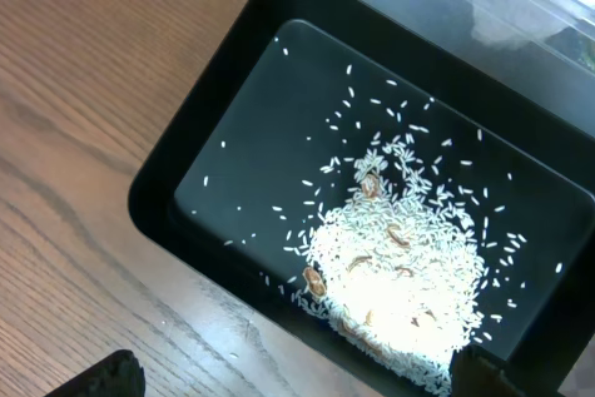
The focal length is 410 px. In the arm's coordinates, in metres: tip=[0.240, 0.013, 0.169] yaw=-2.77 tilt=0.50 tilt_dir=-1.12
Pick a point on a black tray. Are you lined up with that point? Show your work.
Black tray: at (282, 107)
Where the gripper would land: (302, 288)
Error right in the picture: about -0.015 m
Error up in the picture: about 0.123 m
Picture right, in the arm's axes = (cos(yaw), sin(yaw)) = (cos(-2.77), sin(-2.77)) = (-0.932, -0.363)
Picture up, in the arm's axes = (-sin(yaw), cos(yaw)) = (0.363, -0.932)
Move = error right * picture right + error up * picture up = -0.015 * (-0.932, -0.363) + 0.123 * (0.363, -0.932) = (0.059, -0.109) m
New position = tip + move = (0.240, 0.013) + (0.059, -0.109) = (0.299, -0.096) m
Length of the move = sqrt(0.059^2 + (-0.109)^2) = 0.124 m
Lined up (within 0.02 m)? 0.124 >= 0.02, so no
